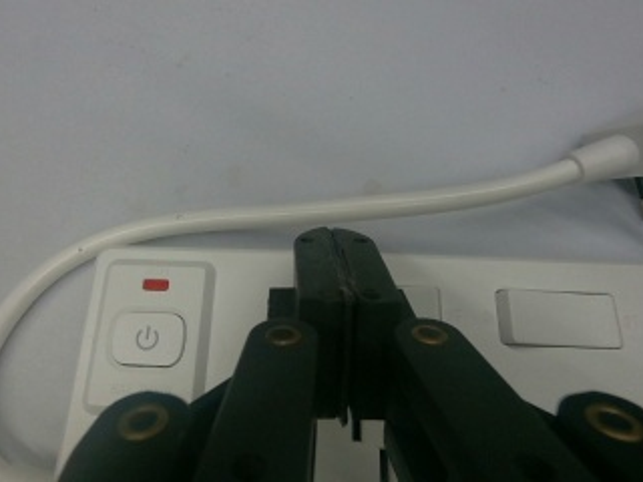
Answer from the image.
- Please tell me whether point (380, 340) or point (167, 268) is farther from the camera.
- Point (167, 268).
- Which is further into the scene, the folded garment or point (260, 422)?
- Can't see any folded garment.
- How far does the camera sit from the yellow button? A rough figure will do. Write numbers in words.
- Can't see any yellow button.
